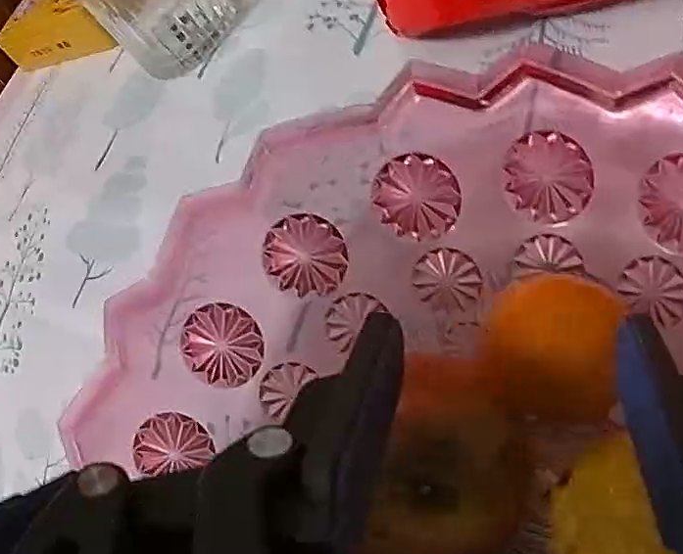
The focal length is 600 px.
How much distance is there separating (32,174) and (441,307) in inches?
14.40

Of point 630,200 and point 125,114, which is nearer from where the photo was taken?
point 630,200

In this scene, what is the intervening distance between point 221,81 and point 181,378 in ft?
0.685

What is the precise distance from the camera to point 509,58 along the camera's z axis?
0.161 m

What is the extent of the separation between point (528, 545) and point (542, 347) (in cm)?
7.3

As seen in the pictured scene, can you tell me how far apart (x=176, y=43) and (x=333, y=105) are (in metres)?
0.136

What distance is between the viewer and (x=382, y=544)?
145 millimetres

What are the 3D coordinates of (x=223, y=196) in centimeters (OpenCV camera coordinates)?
(-4.0, -2.6, 20.0)

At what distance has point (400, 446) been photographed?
0.145 m

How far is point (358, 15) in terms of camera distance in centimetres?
31.6

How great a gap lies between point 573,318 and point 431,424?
0.044 metres

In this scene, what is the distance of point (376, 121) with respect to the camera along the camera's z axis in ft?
0.605

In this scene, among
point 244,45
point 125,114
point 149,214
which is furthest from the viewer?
point 125,114

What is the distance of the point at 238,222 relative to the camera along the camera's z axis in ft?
0.660

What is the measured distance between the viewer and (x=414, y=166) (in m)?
0.188

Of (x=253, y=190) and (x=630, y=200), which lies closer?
(x=630, y=200)

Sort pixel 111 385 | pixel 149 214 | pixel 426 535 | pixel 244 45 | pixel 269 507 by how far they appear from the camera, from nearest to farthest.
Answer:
pixel 269 507 → pixel 426 535 → pixel 111 385 → pixel 149 214 → pixel 244 45

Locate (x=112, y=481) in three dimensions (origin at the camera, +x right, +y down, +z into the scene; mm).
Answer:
(-36, 31, 83)

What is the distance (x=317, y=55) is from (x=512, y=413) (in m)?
0.235

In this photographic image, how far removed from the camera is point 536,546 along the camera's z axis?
16.8 centimetres

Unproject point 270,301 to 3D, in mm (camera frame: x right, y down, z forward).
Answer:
(-24, 9, 206)

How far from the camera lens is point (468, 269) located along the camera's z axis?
194 millimetres

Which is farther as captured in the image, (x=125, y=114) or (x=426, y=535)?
(x=125, y=114)
